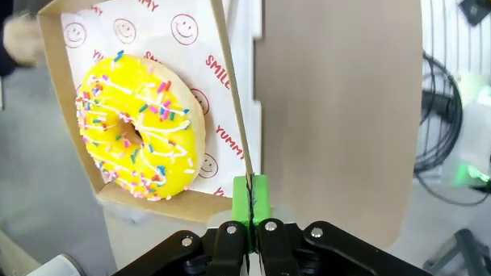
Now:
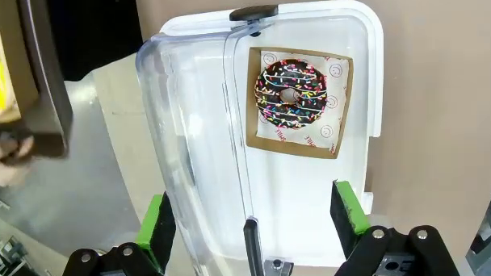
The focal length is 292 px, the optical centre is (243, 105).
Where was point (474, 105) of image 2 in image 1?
[364, 18]
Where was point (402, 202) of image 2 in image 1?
[300, 126]
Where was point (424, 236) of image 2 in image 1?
on the gripper
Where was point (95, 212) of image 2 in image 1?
[68, 214]
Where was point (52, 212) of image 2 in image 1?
[28, 210]
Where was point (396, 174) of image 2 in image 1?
[289, 90]
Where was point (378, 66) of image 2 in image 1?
out of view
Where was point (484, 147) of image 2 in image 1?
[387, 66]
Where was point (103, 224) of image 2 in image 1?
[74, 228]
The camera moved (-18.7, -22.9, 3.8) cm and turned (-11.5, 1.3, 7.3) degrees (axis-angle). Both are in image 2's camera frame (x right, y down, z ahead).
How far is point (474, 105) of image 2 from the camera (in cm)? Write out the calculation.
Match in image 1: (364, 18)
Lens distortion: too large to triangulate
Estimated depth ≈ 33.2 cm
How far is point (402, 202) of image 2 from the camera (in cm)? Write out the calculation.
Match in image 1: (300, 126)
Lens distortion: too large to triangulate
Estimated depth ≈ 41.8 cm
